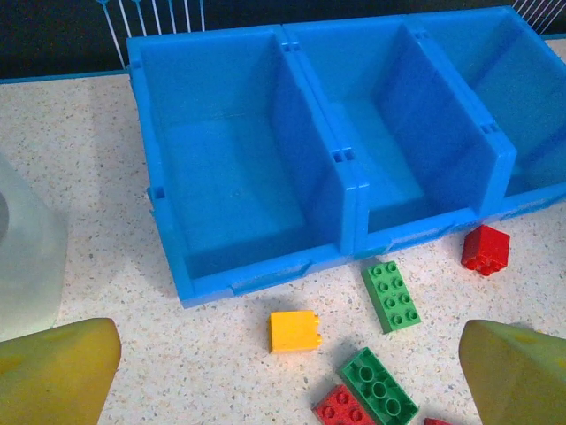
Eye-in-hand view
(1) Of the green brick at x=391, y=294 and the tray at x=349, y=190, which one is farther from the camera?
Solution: the green brick
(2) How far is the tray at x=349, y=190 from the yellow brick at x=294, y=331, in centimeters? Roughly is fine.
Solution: 13 centimeters
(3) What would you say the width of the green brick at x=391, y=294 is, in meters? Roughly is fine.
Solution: 0.04 meters
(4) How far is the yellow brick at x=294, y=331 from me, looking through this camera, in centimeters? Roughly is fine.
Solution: 29 centimeters
